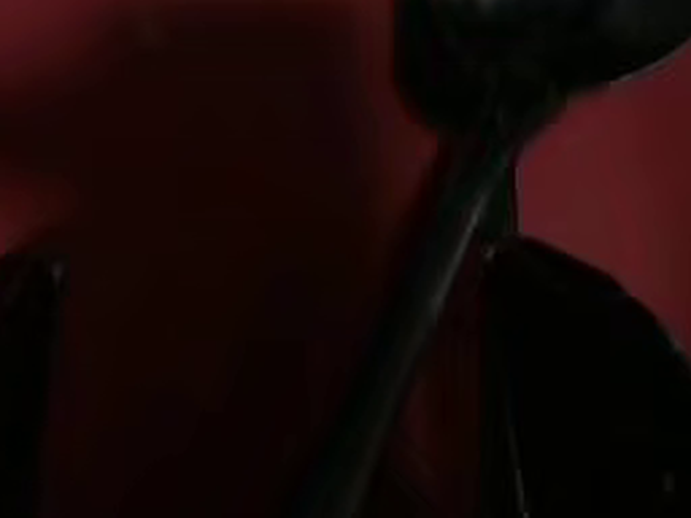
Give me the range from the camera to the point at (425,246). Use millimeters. Around 124mm.
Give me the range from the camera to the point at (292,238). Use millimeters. Around 144mm.
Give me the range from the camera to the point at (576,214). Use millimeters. Around 145mm.
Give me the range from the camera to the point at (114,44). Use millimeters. Around 149mm.
